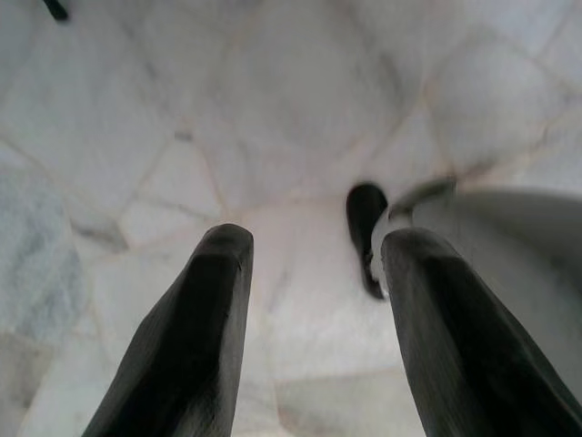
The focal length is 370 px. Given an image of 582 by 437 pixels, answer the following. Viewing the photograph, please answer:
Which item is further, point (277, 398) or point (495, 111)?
point (277, 398)

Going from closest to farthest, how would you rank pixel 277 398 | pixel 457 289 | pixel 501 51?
1. pixel 457 289
2. pixel 501 51
3. pixel 277 398

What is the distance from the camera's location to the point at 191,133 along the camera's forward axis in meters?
0.65

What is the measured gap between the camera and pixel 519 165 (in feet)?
1.97

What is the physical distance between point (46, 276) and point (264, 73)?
0.56 metres

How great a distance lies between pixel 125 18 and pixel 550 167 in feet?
2.50

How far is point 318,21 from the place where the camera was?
0.61 meters

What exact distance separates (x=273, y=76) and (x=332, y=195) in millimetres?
224

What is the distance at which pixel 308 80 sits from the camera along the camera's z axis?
0.62 meters

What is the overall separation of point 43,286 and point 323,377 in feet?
1.83

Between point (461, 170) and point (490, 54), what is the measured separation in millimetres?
191

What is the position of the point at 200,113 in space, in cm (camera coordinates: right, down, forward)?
(-16.4, -18.6, 64.2)

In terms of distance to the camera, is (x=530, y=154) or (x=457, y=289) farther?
(x=530, y=154)

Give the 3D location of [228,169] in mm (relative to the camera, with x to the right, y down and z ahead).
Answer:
(-115, -87, 645)

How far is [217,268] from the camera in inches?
2.82

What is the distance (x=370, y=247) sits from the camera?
0.61 meters

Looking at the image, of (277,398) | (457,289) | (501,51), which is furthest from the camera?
(277,398)

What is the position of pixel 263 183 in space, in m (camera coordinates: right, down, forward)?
(-0.054, -0.063, 0.641)

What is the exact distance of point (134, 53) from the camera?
64.5cm

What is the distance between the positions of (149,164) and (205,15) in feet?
0.90

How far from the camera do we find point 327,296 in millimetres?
645

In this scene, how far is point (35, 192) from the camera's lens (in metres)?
0.69
